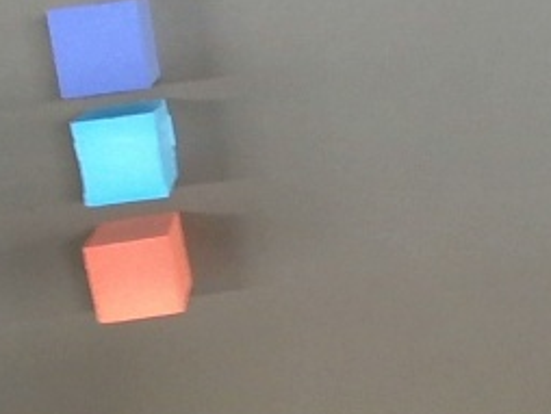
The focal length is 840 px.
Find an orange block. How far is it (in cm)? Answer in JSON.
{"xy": [135, 256], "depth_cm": 59.7}
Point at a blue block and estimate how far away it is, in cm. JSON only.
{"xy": [103, 40], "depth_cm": 55.4}
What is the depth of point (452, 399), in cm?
69.8
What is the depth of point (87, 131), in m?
0.581
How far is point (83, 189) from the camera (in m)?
0.645
